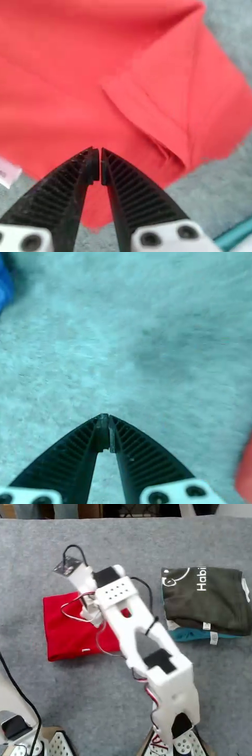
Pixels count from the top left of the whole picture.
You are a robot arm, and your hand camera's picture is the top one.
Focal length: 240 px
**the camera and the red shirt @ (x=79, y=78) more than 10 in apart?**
No

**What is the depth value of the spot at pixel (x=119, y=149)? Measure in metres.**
0.173 m

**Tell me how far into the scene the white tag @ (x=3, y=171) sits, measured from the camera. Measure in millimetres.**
180 mm

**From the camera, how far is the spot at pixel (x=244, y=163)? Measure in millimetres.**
192 mm

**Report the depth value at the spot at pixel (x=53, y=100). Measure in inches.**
6.3 in

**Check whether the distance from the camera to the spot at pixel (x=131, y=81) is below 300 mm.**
Yes

